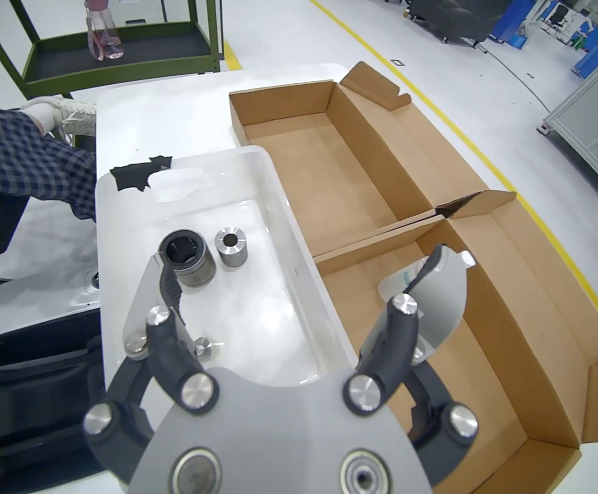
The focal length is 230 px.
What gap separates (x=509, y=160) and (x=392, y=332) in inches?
92.58

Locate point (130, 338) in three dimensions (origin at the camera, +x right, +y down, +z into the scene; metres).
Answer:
(-0.060, 0.037, 0.081)

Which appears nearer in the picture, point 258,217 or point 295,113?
point 258,217

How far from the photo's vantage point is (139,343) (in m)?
0.080

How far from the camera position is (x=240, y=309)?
293 mm

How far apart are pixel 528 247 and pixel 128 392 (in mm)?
591

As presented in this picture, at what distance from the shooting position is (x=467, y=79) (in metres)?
2.180

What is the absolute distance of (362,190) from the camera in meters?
0.397

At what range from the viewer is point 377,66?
193.1 centimetres

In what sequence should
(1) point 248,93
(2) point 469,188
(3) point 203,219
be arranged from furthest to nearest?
(2) point 469,188 → (1) point 248,93 → (3) point 203,219

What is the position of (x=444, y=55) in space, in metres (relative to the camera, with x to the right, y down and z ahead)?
(1.817, -2.132, 2.397)

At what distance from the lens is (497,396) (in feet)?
0.892

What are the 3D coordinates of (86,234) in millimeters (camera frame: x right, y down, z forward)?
(-830, -17, 882)

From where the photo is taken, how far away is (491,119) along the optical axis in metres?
1.860

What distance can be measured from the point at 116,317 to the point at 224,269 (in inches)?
5.40

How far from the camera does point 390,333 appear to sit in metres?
0.076

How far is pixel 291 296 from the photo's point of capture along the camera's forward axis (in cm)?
30.6

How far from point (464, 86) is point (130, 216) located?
3.041 meters

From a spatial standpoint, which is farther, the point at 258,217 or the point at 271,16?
the point at 271,16

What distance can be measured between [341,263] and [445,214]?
0.170 m

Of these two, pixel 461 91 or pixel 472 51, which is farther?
pixel 472 51

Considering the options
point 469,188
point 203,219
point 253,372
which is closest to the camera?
point 253,372

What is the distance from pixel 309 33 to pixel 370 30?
2.761 ft
